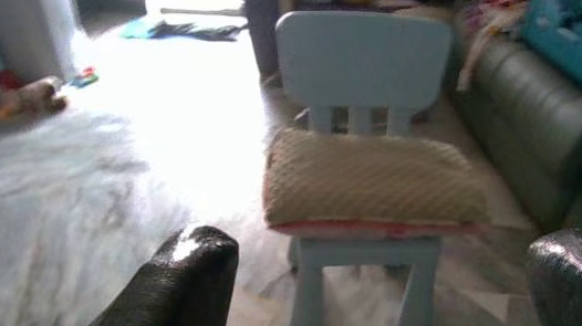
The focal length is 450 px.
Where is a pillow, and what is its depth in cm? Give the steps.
Position in the image: (332, 185)
Edges: (264, 180), (483, 196)
Size in pixels = sqrt((483 - 264)^2 + (196 - 180)^2) = 220 px
Physical size: about 43.1 cm
Depth = focal length * physical size / size in pixels = 450 * 43.1 / 220 = 88.2 cm
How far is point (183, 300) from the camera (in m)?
0.072
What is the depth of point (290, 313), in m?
1.137
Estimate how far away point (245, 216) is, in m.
1.415
